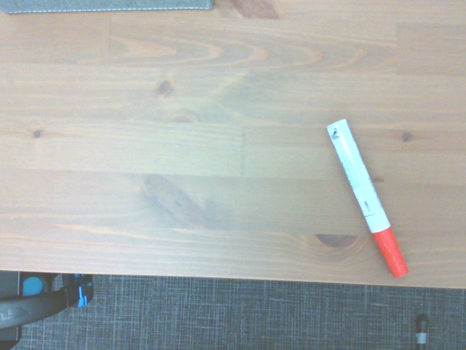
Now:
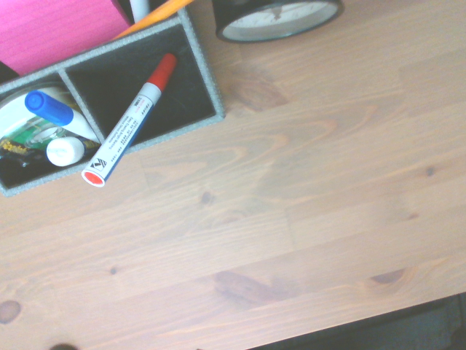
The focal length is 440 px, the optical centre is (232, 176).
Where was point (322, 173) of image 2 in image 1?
[294, 100]
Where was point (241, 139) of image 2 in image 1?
[221, 38]
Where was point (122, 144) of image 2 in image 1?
out of view
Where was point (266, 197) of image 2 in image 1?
[228, 107]
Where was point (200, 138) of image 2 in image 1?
[180, 24]
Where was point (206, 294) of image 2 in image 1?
[128, 195]
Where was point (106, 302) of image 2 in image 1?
[15, 168]
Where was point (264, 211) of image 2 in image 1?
[221, 122]
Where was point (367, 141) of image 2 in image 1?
[349, 82]
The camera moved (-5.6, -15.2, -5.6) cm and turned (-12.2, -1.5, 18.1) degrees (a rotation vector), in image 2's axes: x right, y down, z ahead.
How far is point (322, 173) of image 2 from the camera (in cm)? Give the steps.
Match in image 1: (294, 100)
Lens distortion: small
With the camera's turn undone = (294, 100) rotated by (12.2, 1.5, -18.1) degrees = (266, -20)
Disparity in y = -20 − 173 = -193 px
Pixels from centre = -20 − 176 = -196 px
Depth = (focal length × move down − pixels from centre × move ahead) / disparity = (440 × (-15.2) − (-196) × (-5.6)) / (-193) = (-6688 − 1097.6) / (-193) = -7785.6 / (-193) = 40.3 cm
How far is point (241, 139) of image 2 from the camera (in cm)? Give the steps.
Match in image 1: (221, 38)
Lens distortion: small
With the camera's turn undone = (221, 38) rotated by (12.2, 1.5, -18.1) degrees = (170, -62)
Disparity in y = -62 − 139 = -201 px
Pixels from centre = -62 − 176 = -238 px
Depth = (focal length × move down − pixels from centre × move ahead) / disparity = (440 × (-15.2) − (-238) × (-5.6)) / (-201) = (-6688 − 1332.8) / (-201) = -8020.8 / (-201) = 39.9 cm
